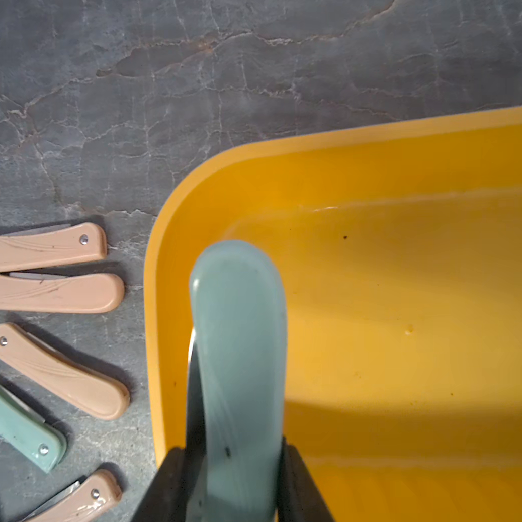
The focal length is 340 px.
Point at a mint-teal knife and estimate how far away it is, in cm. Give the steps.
Position in the image: (238, 379)
Endpoints: (203, 412), (283, 414)
Apparent span = sqrt((283 - 203)^2 + (414 - 412)^2) = 80 px
Physical span: about 2.0 cm
Distance from the camera = focal length * physical span / apparent span = 340 * 2.0 / 80 = 8.5 cm
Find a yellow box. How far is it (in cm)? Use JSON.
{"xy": [472, 138], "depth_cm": 12.6}
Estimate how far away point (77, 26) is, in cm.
20.7
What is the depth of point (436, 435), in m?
0.179
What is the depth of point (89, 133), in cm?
20.7
